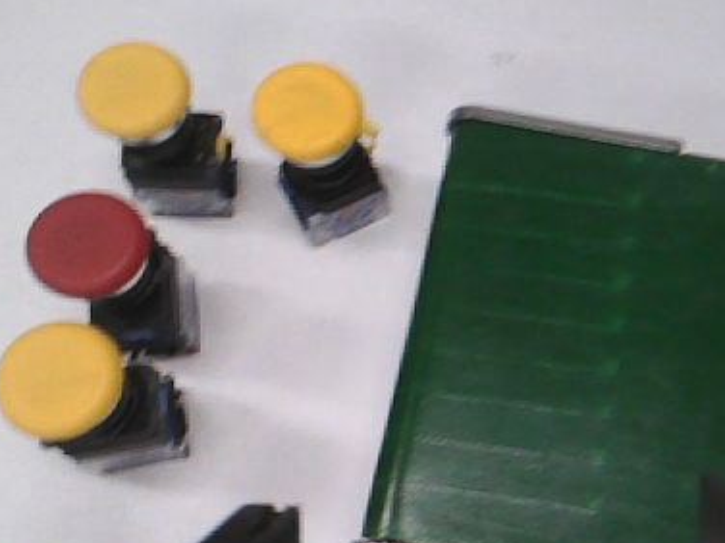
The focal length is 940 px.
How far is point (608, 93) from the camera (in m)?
0.405
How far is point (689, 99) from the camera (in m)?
0.405
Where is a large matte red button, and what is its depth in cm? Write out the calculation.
Position in the image: (89, 241)
Opposite edges: (27, 245), (151, 245)
Apparent span = 151 - 27 = 124 px
Actual span ≈ 3.8 cm
Distance = focal length · actual span / apparent span = 940 · 3.8 / 124 = 28.8 cm
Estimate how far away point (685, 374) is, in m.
0.295
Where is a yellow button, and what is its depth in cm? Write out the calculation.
Position in the image: (62, 370)
Opposite edges: (59, 322), (59, 439)
Apparent span = 439 - 322 = 117 px
Actual span ≈ 3.7 cm
Distance = focal length · actual span / apparent span = 940 · 3.7 / 117 = 29.7 cm
